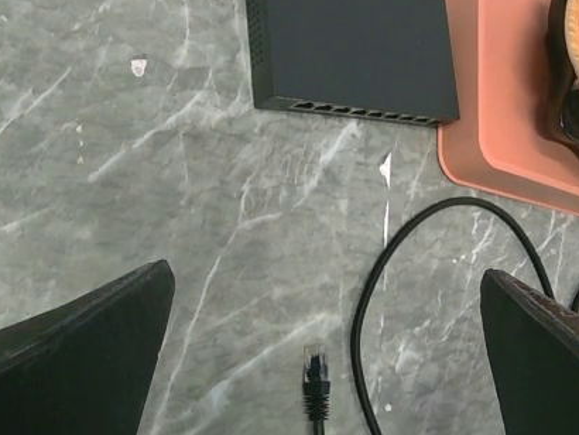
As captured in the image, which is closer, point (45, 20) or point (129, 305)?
point (129, 305)

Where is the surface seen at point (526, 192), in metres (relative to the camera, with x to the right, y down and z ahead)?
(0.198, -0.021, 0.444)

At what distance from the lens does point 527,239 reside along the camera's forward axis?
456mm

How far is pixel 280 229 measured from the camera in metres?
0.336

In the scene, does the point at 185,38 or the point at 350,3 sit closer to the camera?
the point at 185,38

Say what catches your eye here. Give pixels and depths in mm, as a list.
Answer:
- flat black rectangular box (355, 33): 358 mm
- terracotta-coloured tray (496, 68): 449 mm
- grey veined marble-look table (65, 124): 283 mm

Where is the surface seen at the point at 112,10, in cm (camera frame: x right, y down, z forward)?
(-9.4, -11.0, 30.2)

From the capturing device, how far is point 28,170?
27.1 cm

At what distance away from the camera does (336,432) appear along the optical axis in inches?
13.23

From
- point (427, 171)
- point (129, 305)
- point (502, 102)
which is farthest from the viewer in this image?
point (502, 102)

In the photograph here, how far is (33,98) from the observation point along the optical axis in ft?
0.907

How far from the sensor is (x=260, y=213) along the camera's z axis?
331 millimetres

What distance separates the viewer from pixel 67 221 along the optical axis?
277 millimetres

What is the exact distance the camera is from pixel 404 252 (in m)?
0.385

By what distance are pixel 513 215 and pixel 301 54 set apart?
24.1cm

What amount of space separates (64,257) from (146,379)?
6.12 inches

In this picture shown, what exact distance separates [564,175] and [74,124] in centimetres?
40.3

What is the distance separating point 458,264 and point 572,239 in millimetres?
165
